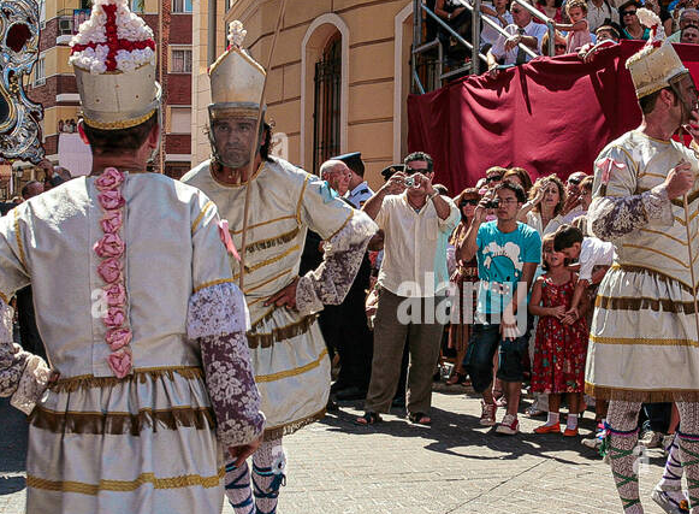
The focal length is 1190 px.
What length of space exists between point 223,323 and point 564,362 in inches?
284

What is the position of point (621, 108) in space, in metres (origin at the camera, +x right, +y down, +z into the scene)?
(2.70, -1.47, 11.82)

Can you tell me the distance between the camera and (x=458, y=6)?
15.8 metres

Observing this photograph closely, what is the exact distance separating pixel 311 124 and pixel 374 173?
3.13 metres

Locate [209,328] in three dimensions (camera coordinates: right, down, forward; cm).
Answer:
(-42, 22, 367)

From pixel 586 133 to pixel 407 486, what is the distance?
5.39 metres

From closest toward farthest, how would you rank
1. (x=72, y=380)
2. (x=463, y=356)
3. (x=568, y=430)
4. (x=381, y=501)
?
1. (x=72, y=380)
2. (x=381, y=501)
3. (x=568, y=430)
4. (x=463, y=356)

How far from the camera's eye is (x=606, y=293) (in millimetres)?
6450

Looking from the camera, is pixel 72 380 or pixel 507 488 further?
pixel 507 488

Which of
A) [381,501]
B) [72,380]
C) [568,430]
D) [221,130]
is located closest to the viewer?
[72,380]

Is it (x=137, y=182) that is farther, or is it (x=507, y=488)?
(x=507, y=488)

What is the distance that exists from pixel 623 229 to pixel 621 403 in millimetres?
989

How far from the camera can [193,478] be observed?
143 inches

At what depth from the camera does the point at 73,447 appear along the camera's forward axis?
3626 mm

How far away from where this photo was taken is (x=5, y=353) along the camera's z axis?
367 centimetres

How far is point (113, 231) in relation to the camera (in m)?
3.64

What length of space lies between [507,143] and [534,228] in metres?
2.26

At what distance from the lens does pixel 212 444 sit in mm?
3725

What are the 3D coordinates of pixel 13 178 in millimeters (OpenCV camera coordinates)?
(-6626, -1510, 24695)

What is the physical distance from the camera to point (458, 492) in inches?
310

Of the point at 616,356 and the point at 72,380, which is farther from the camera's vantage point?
the point at 616,356

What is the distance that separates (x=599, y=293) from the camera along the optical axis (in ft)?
21.3

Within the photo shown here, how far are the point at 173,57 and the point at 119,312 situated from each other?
61041 millimetres
